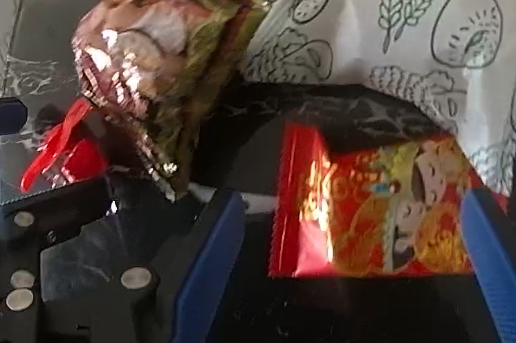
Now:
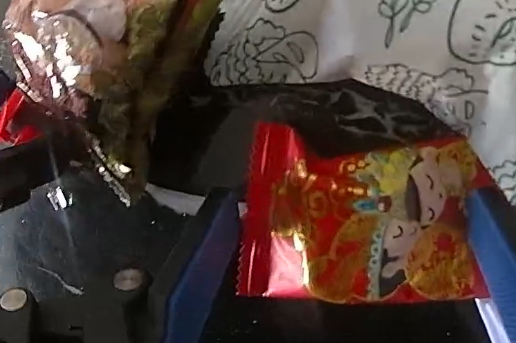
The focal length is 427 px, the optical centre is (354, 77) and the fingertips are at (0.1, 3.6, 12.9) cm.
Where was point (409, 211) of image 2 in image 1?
[415, 193]
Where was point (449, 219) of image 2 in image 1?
[449, 202]
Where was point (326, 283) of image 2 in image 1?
[347, 258]
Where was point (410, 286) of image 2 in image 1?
[419, 261]
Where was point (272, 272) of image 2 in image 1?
[299, 253]
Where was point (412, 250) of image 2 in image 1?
[419, 229]
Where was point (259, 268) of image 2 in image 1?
[288, 250]
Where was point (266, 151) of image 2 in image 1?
[295, 148]
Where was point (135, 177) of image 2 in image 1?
[180, 177]
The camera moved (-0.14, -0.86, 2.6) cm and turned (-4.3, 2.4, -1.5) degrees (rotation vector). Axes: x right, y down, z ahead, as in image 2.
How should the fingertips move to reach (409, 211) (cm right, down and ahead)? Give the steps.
Same point in image 1: (415, 193)
Lens distortion: small
With the camera's turn undone = (415, 193) rotated by (4.3, -2.4, 1.5) degrees = (393, 160)
Shift in y = 160 - 211 = -51 px
Pixels from centre = 160 - 77 = 83 px
Depth = (focal length * move down - pixels from centre * move ahead) / shift = (427 * (-0.86) - 83 * 2.6) / (-51) = (-367.22 - 215.8) / (-51) = -583.02 / (-51) = 11.4 cm
Right of the camera = (x - centre x) * depth / focal length = (409 - 354) * 11.4 / 427 = 1.5 cm
Down from the camera = (y - centre y) * depth / focal length = (211 - 77) * 11.4 / 427 = 3.6 cm
From the fingertips = (right, down, depth) - fingertips = (1.5, 3.6, 11.4) - (0.1, 3.6, 12.9) = (1.4, 0.0, -1.5) cm
Between the fingers? yes
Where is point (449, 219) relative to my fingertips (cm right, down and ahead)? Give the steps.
Same point in image 1: (449, 202)
Lens distortion: small
With the camera's turn undone = (449, 202) rotated by (4.3, -2.4, 1.5) degrees = (426, 169)
Shift in y = 169 - 219 = -50 px
Pixels from centre = 169 - 77 = 92 px
Depth = (focal length * move down - pixels from centre * move ahead) / shift = (427 * (-0.86) - 92 * 2.6) / (-50) = (-367.22 - 239.2) / (-50) = -606.42 / (-50) = 12.1 cm
Right of the camera ≈ 2.8 cm
Down from the camera ≈ 4.3 cm
From the fingertips = (right, down, depth) - fingertips = (2.8, 4.3, 12.1) - (0.1, 3.6, 12.9) = (2.7, 0.7, -0.8) cm
Between the fingers? maybe
